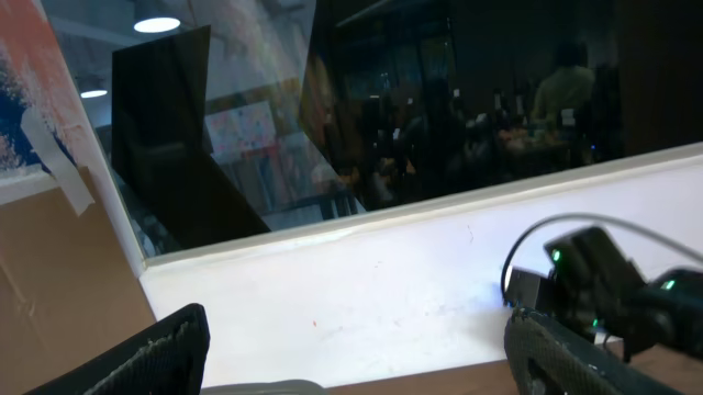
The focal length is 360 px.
### Of the spot at pixel (544, 290) and the spot at pixel (116, 259), which has the smaller depth?
spot at pixel (544, 290)

### From this vantage point, how far off is the spot at pixel (434, 158)? Measure in millimetres. Just the number.
716

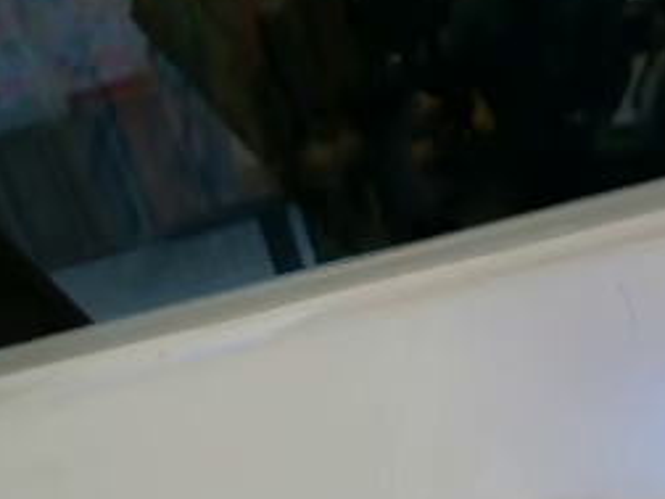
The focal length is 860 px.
### From this vantage point, how far off is the spot at pixel (563, 270)? Measure in millimetres. Just the number.
612

